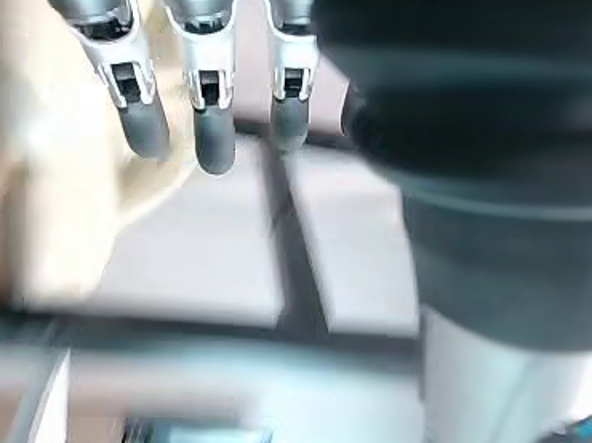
Using depth, how far is the spot at (31, 205) from the spot at (469, 125)?
Answer:
I'd say 7.2 inches.
Range to the spot at (445, 339)?
Answer:
2.7 inches from the camera.
Work out how far the spot at (428, 315) is from the camera's viewpoint.
Answer:
It's 2.8 inches away.
